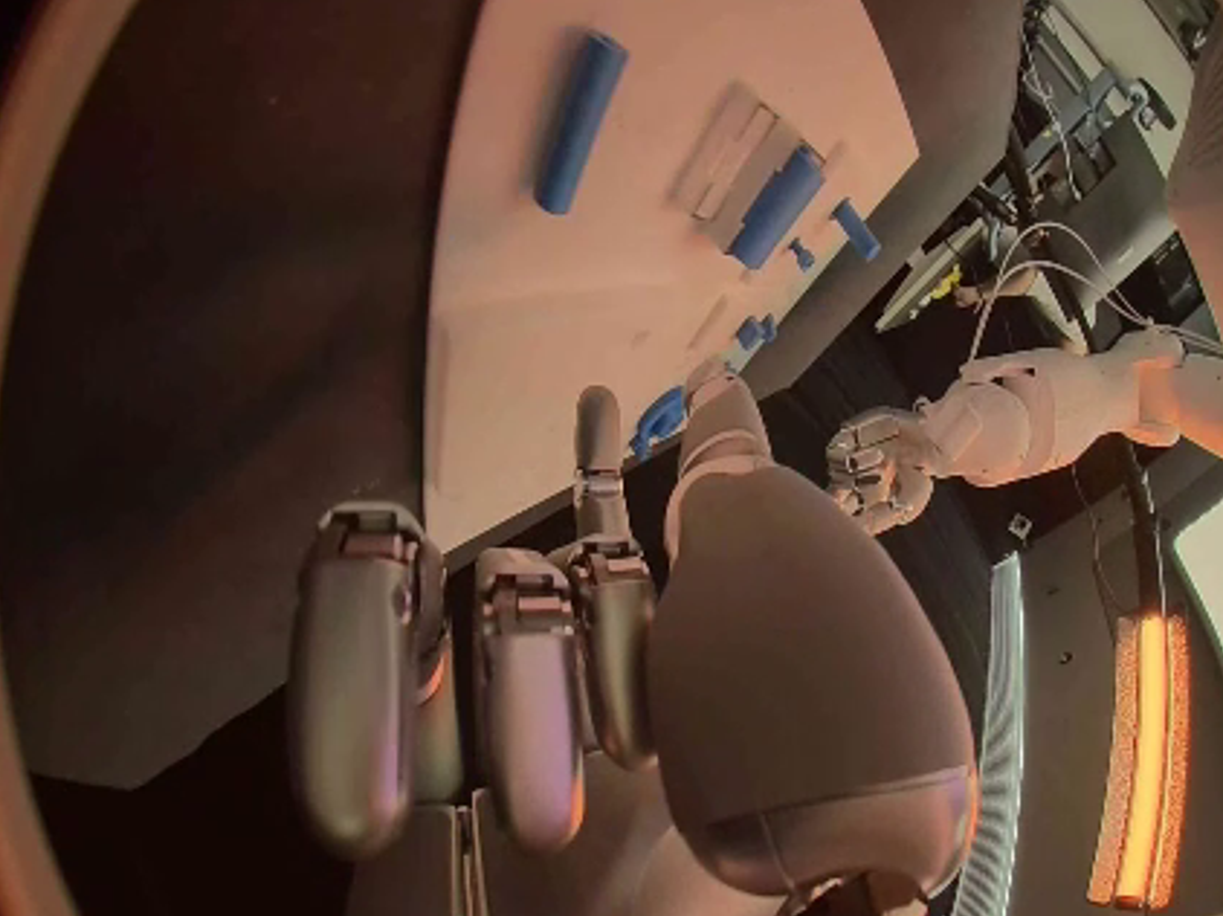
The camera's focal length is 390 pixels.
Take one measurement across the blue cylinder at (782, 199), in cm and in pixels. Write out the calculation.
Real size ≈ 6.1 cm
Edges: (739, 257), (817, 155)
Size in pixels = √((817 - 739)² + (257 - 155)²) = 128 px
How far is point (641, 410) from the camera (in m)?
0.382
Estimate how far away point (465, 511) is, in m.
0.283
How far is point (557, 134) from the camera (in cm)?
9.8
